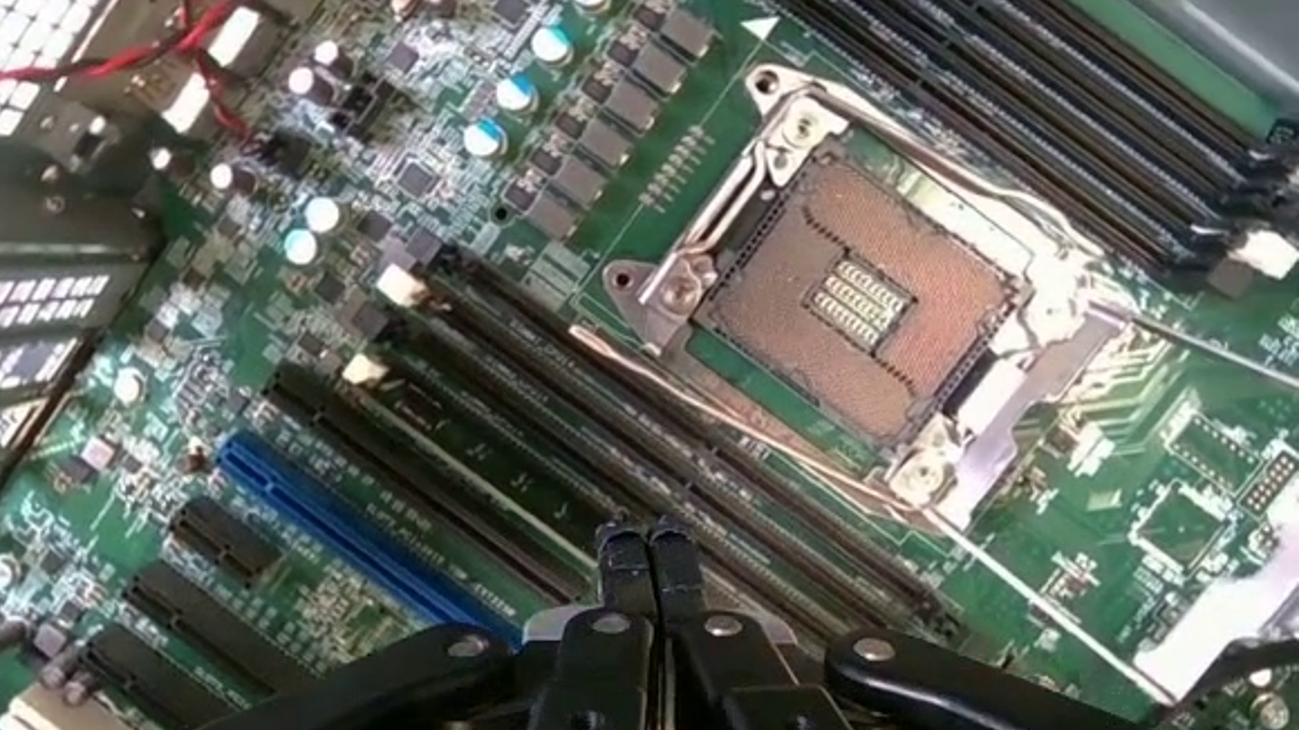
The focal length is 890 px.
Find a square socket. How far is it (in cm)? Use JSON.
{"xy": [863, 289], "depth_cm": 20.4}
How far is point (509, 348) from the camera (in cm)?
20.4
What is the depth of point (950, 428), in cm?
20.2
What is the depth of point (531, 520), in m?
0.208
